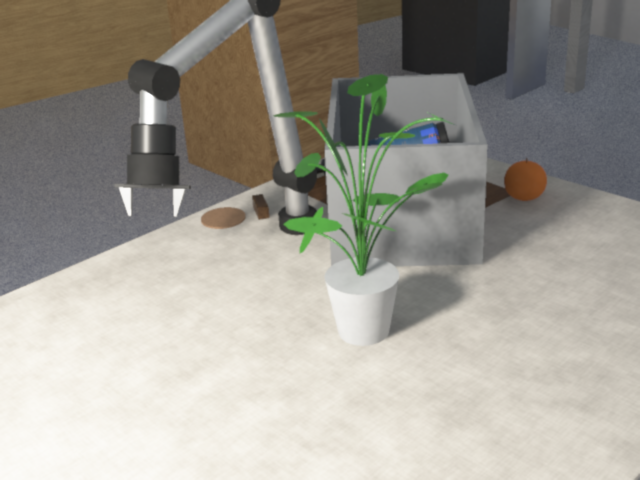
### distance camera point (218,98)
In feet, please.
I'd say 11.7 feet.

### camera to point (146,220) longer than camera to the coaster seen at (223,218)? True or false?
true

### What distance separates the block seen at (260,206) from the camera (feet)?
Estimated at 5.4 feet.

### Tell me the distance from the viewpoint to point (328,78). In feet, please.
The camera is 11.6 feet from point (328,78).

### whether point (284,214) is farther from the viewer than point (602,75)
True or false?
false

### Measure point (328,78) to the block seen at (260,206), straight line. In feet, please.
Close to 6.5 feet.

